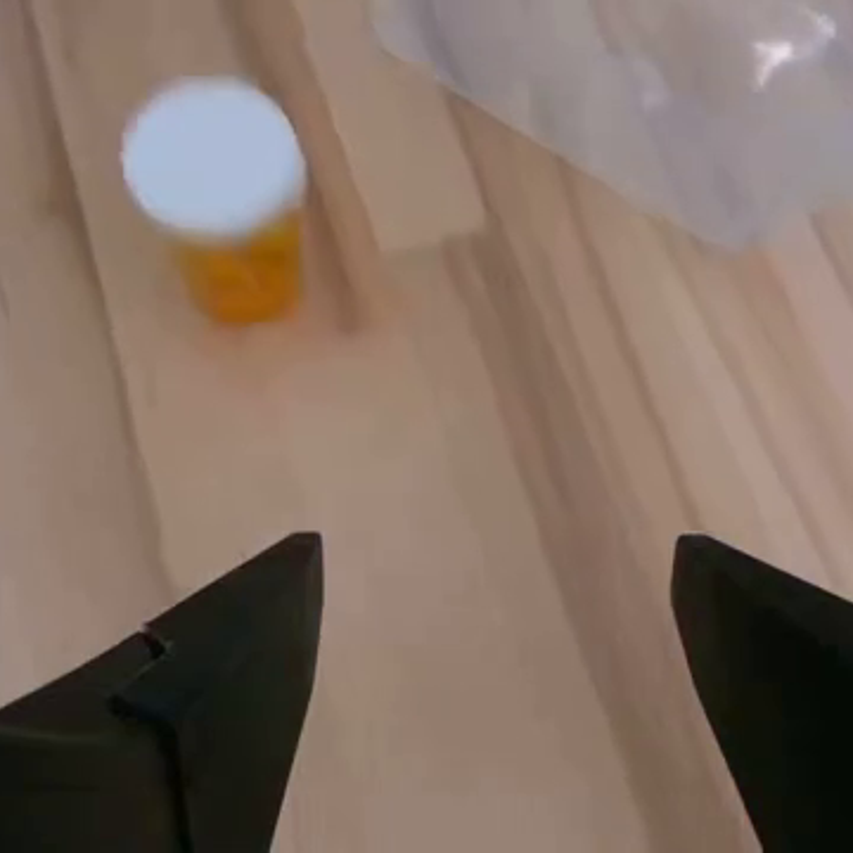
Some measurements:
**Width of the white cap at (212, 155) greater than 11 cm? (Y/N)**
N

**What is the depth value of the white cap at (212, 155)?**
Along the camera's viewing axis, the white cap at (212, 155) is 19.8 cm out.

